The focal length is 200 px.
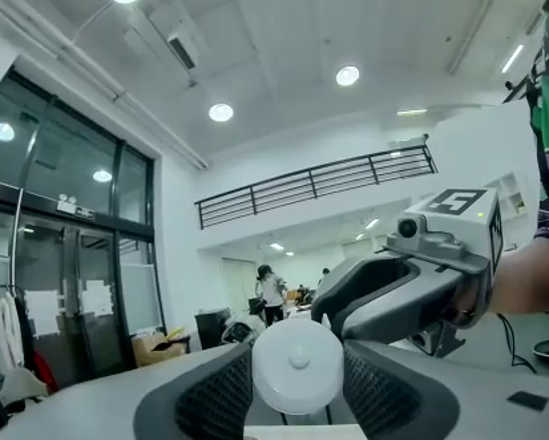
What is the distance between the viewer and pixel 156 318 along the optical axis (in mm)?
3476

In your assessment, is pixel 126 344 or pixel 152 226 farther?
pixel 152 226

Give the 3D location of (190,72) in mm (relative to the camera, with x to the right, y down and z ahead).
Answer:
(-1921, -3357, 4001)

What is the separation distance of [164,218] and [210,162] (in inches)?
98.37

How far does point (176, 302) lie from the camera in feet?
12.294

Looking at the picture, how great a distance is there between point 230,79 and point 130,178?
126.24 inches

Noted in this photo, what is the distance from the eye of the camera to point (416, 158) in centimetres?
467.8

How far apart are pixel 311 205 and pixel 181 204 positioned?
3240 millimetres

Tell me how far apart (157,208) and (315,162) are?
13.054 ft

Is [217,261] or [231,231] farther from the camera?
[217,261]

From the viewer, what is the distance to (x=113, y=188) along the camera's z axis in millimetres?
3434

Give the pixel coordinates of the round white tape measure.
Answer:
(298, 368)

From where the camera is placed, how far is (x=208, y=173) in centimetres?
588.5

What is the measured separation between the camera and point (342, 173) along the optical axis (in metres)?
4.967

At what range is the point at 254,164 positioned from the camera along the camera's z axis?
560.4cm

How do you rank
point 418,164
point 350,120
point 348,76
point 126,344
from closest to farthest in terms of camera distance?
point 126,344 < point 348,76 < point 418,164 < point 350,120

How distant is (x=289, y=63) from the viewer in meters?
4.270

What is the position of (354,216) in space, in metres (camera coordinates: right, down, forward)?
(2.062, -0.133, 4.992)
